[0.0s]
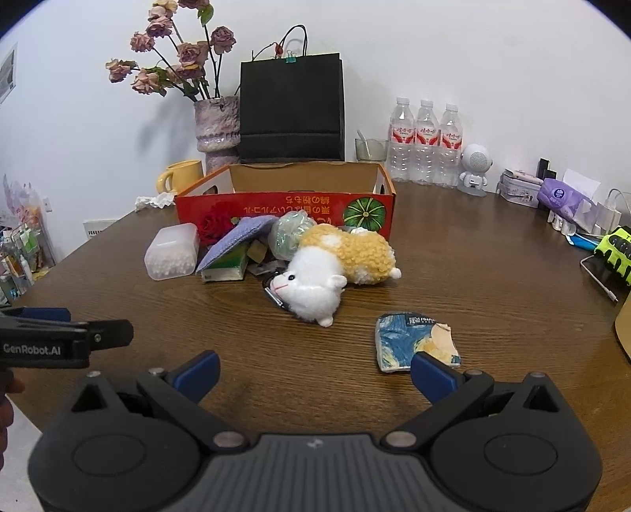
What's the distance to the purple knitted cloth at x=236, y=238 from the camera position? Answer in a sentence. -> The purple knitted cloth at x=236, y=238 appears at a camera distance of 11.3 inches.
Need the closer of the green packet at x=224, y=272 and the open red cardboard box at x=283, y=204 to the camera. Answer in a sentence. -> The nearer to the camera, of the green packet at x=224, y=272 and the open red cardboard box at x=283, y=204, is the green packet.
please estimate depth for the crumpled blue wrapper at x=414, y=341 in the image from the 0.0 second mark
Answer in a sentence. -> In camera coordinates, the crumpled blue wrapper at x=414, y=341 in the image from the 0.0 second mark has a depth of 8.6 inches.
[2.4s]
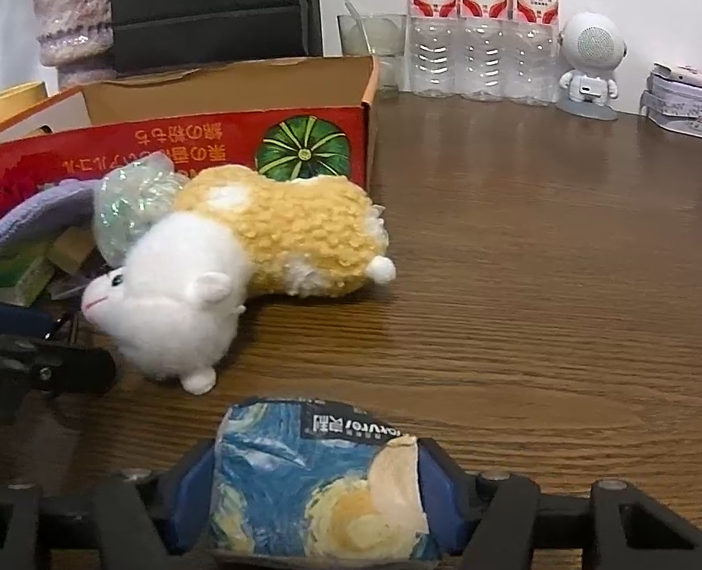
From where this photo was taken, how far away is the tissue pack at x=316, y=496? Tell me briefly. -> The tissue pack at x=316, y=496 sits 4.6 inches from the camera.
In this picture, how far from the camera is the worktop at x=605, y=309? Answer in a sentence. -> Measured from the camera, the worktop at x=605, y=309 is 9.8 inches away.
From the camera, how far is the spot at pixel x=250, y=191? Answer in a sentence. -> From the viewpoint of this photo, the spot at pixel x=250, y=191 is 9.2 inches away.
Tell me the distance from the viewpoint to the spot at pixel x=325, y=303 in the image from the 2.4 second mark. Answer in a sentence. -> From the lens, the spot at pixel x=325, y=303 in the image from the 2.4 second mark is about 10.1 inches away.
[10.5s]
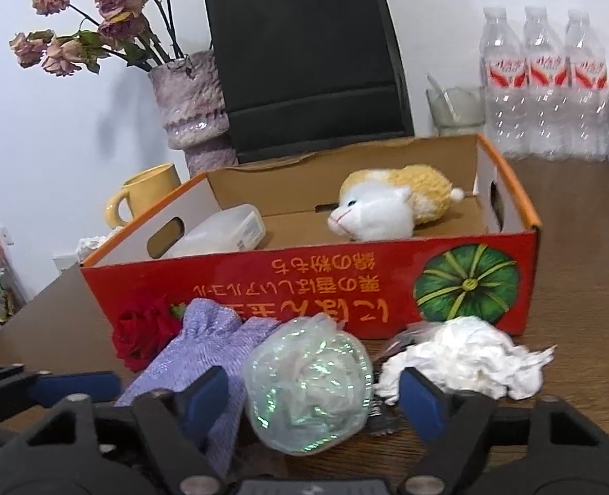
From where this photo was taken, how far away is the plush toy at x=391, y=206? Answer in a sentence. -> The distance from the camera to the plush toy at x=391, y=206 is 10.6 inches.
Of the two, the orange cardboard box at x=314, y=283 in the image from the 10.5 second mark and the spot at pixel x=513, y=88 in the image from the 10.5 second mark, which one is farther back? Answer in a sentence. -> Comparing how far the orange cardboard box at x=314, y=283 in the image from the 10.5 second mark and the spot at pixel x=513, y=88 in the image from the 10.5 second mark are from the camera, the farther is the spot at pixel x=513, y=88 in the image from the 10.5 second mark.
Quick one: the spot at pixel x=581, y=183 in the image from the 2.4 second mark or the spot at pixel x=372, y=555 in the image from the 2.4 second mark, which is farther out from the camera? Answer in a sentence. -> Between the spot at pixel x=372, y=555 in the image from the 2.4 second mark and the spot at pixel x=581, y=183 in the image from the 2.4 second mark, the more distant from the lens is the spot at pixel x=581, y=183 in the image from the 2.4 second mark.
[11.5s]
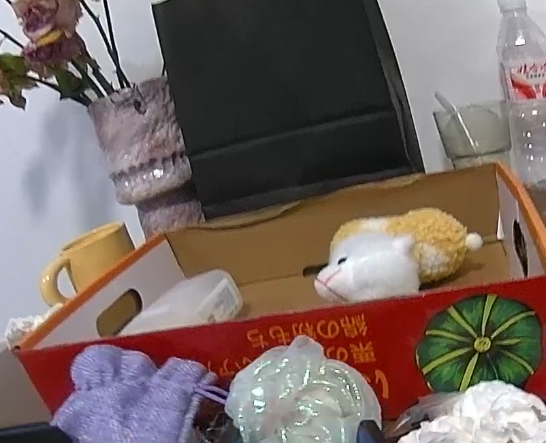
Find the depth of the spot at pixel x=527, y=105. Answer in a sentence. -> The distance from the camera to the spot at pixel x=527, y=105 is 19.5 inches.
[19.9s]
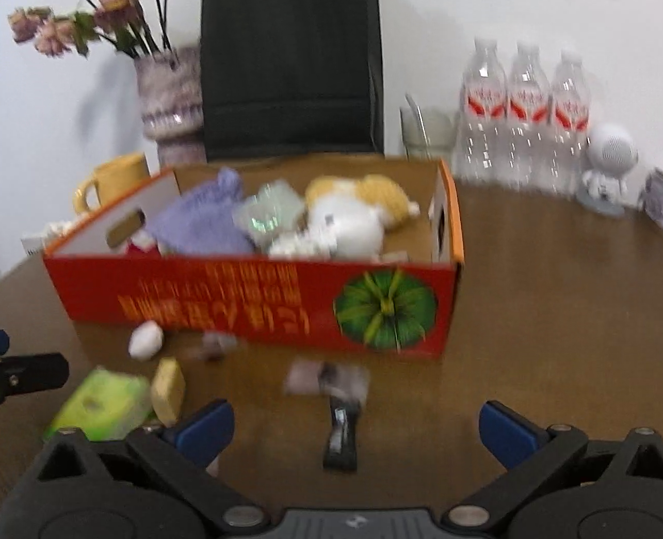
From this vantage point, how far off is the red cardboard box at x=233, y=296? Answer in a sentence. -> The depth of the red cardboard box at x=233, y=296 is 9.3 inches.
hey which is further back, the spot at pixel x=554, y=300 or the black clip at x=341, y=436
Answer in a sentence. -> In this photo, of the spot at pixel x=554, y=300 and the black clip at x=341, y=436, the more distant one is the spot at pixel x=554, y=300.
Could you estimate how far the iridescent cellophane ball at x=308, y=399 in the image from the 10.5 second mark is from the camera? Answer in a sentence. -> The image puts the iridescent cellophane ball at x=308, y=399 in the image from the 10.5 second mark at a depth of 4.7 inches.
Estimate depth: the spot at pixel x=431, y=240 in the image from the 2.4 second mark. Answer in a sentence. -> The z-distance from the camera to the spot at pixel x=431, y=240 in the image from the 2.4 second mark is 12.3 inches.
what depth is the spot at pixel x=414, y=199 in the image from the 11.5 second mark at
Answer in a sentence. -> The depth of the spot at pixel x=414, y=199 in the image from the 11.5 second mark is 16.6 inches.
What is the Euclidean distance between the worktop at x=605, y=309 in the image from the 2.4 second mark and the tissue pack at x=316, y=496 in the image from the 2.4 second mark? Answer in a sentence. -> The 3D distance between the worktop at x=605, y=309 in the image from the 2.4 second mark and the tissue pack at x=316, y=496 in the image from the 2.4 second mark comes to 7.6 inches.
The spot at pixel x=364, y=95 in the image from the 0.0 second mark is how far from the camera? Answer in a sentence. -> The z-distance from the camera to the spot at pixel x=364, y=95 in the image from the 0.0 second mark is 25.3 inches.
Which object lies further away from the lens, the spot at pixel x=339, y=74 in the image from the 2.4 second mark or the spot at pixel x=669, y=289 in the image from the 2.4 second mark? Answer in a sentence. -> Between the spot at pixel x=669, y=289 in the image from the 2.4 second mark and the spot at pixel x=339, y=74 in the image from the 2.4 second mark, the one that lies farther from the camera is the spot at pixel x=339, y=74 in the image from the 2.4 second mark.
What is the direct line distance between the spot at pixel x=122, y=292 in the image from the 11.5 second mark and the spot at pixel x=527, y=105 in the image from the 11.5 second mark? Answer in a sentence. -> The Euclidean distance from the spot at pixel x=122, y=292 in the image from the 11.5 second mark to the spot at pixel x=527, y=105 in the image from the 11.5 second mark measures 17.9 inches.
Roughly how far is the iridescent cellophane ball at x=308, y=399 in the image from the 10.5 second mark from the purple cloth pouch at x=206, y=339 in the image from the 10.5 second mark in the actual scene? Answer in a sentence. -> The distance separating the iridescent cellophane ball at x=308, y=399 in the image from the 10.5 second mark and the purple cloth pouch at x=206, y=339 in the image from the 10.5 second mark is roughly 4.4 inches.
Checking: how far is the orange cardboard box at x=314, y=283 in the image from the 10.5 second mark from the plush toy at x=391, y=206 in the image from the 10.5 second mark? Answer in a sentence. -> The vector from the orange cardboard box at x=314, y=283 in the image from the 10.5 second mark to the plush toy at x=391, y=206 in the image from the 10.5 second mark has a length of 3.6 inches.
